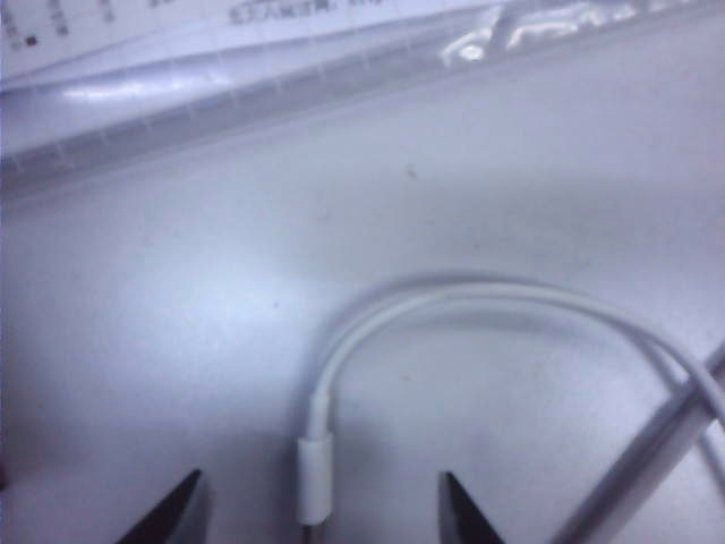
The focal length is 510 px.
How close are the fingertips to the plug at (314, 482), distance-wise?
2.6cm
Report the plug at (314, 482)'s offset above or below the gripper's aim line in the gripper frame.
down 2.0cm
